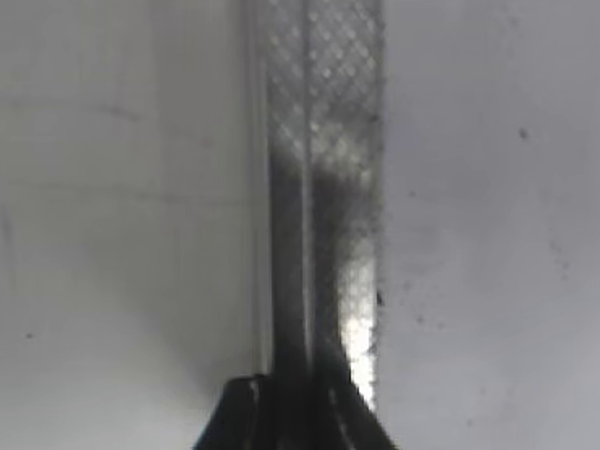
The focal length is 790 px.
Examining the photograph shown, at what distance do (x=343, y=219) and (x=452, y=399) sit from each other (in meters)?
0.038

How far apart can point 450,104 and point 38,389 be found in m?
0.075

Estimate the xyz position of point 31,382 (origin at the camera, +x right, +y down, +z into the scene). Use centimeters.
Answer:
(-4.0, 2.4, 11.8)

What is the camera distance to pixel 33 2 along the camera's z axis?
0.103 m

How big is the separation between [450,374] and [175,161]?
0.057 m

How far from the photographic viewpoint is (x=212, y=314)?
0.393 ft

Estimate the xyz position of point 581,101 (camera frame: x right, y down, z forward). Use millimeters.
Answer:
(42, -19, 123)

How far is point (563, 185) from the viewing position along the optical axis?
0.414 ft

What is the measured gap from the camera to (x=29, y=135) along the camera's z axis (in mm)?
107

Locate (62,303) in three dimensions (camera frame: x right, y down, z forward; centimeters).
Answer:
(-3.5, 1.1, 11.5)

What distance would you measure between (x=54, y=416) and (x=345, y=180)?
0.057 m

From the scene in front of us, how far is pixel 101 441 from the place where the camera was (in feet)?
0.403

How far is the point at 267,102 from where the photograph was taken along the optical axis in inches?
4.41

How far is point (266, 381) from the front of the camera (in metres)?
0.116

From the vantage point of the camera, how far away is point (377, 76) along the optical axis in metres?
0.114

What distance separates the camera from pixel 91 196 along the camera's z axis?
0.366ft

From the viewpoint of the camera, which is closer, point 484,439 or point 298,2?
point 298,2

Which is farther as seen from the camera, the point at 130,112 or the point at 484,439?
the point at 484,439

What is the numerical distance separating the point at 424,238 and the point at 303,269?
0.065 feet

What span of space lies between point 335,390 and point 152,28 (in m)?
0.056
